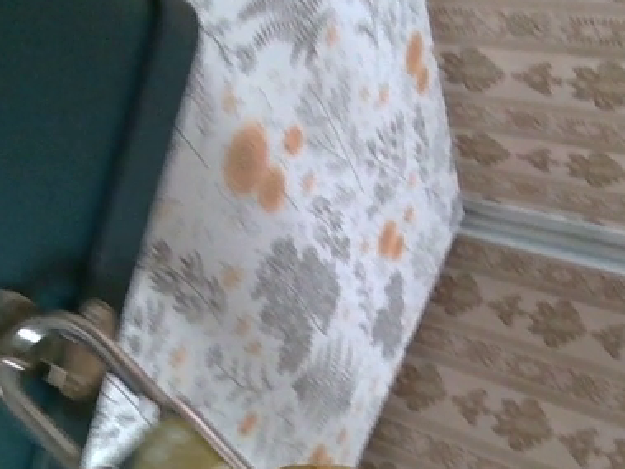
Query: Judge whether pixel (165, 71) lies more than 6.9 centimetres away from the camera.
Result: yes
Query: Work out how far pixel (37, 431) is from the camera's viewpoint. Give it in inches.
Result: 5.2
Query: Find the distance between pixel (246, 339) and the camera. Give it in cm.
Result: 46.3
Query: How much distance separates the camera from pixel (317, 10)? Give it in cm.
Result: 44.1
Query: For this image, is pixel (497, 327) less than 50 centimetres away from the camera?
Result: no
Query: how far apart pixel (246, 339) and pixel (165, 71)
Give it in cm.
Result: 33.6
